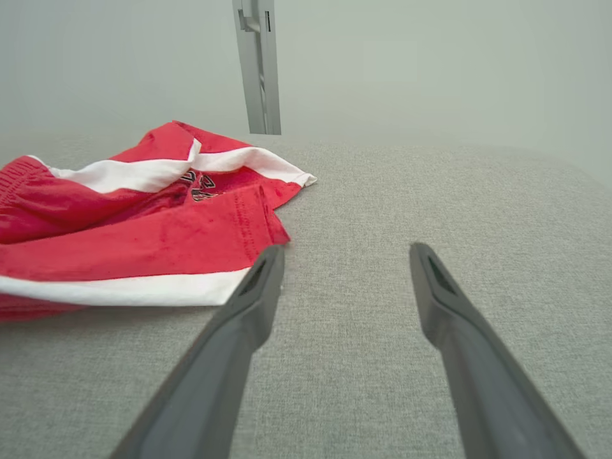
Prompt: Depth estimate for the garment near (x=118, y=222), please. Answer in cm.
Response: It's 21.8 cm away.

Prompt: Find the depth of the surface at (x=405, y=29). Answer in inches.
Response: Looks like 23.9 in.

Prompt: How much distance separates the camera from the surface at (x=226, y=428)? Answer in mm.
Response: Depth: 67 mm.

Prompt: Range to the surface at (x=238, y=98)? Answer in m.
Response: It's 0.728 m away.

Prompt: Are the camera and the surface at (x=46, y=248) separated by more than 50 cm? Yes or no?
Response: no

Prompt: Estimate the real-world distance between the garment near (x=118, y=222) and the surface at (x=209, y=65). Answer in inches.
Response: About 23.5 in, straight-line.

